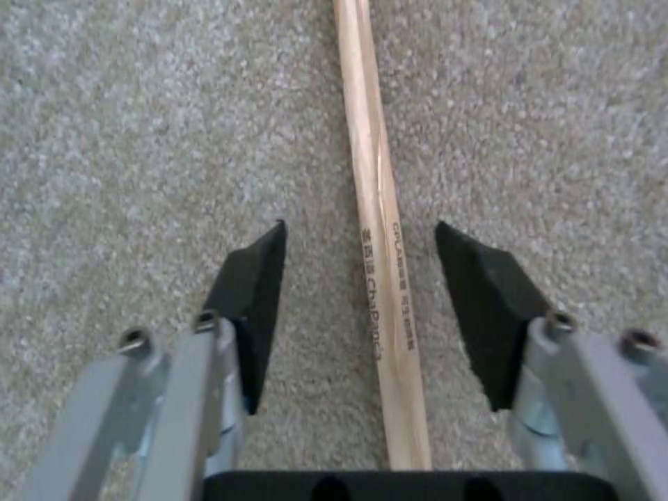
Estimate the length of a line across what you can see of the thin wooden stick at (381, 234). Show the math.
Physical span ≈ 1.8 cm
Edge pixels: (361, 237), (400, 232)
Apparent span = √((400 - 361)² + (237 - 232)²) = 39 px
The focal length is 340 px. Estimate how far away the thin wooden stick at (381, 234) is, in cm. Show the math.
Distance from the camera = focal length · physical span / apparent span = 340 · 1.8 / 39 = 15.7 cm
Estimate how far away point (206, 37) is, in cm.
17.7
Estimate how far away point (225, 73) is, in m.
0.176
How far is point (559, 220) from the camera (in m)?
0.162
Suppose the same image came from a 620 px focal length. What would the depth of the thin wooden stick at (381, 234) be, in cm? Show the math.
Distance from the camera = focal length · physical span / apparent span = 620 · 1.8 / 39 = 28.6 cm
